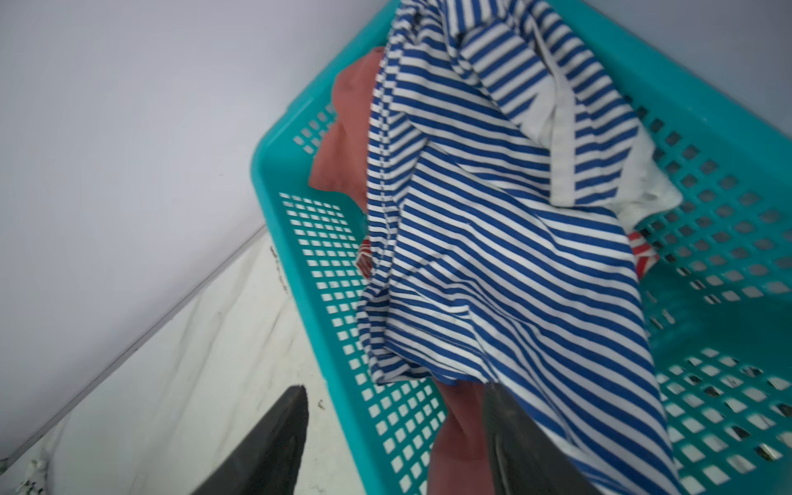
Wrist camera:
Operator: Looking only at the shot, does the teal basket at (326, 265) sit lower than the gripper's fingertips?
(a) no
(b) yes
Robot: a
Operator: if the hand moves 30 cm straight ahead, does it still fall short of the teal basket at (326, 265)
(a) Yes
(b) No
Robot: b
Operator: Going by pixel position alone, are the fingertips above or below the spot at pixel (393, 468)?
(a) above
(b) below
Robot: a
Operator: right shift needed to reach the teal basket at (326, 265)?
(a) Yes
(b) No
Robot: b
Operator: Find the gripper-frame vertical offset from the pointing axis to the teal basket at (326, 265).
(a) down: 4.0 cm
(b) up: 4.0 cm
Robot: a
